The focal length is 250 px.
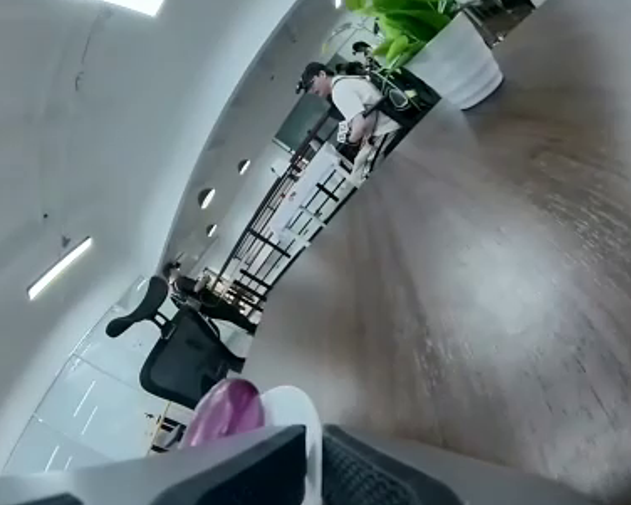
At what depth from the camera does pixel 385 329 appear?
0.181 meters

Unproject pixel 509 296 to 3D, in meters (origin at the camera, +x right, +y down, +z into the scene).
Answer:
(0.100, 0.018, 0.111)

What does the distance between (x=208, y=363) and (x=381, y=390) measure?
3.991 feet

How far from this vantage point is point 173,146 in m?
3.436

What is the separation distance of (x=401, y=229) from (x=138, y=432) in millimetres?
4304

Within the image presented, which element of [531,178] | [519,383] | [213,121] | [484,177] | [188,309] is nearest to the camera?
[519,383]

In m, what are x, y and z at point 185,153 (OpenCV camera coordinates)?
(-1.884, -1.511, 3.519)

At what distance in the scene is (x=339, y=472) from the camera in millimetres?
72

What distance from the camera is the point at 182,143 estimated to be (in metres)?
3.428

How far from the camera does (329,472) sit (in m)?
0.077

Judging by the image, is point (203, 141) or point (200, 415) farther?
point (203, 141)

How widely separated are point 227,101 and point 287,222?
1.935 metres

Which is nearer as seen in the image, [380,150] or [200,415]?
[200,415]

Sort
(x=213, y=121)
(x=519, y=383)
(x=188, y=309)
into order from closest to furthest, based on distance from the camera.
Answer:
(x=519, y=383)
(x=188, y=309)
(x=213, y=121)

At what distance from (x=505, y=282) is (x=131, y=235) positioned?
5.255 meters

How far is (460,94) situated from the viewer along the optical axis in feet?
0.945

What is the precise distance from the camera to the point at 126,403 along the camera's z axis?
9.048 feet

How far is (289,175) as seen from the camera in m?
3.162

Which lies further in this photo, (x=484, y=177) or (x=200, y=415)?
(x=484, y=177)

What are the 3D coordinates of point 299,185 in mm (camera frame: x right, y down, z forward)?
(-168, -716, 2728)

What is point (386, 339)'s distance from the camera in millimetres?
172

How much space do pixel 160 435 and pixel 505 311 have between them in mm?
3953

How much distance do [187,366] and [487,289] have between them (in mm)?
1231
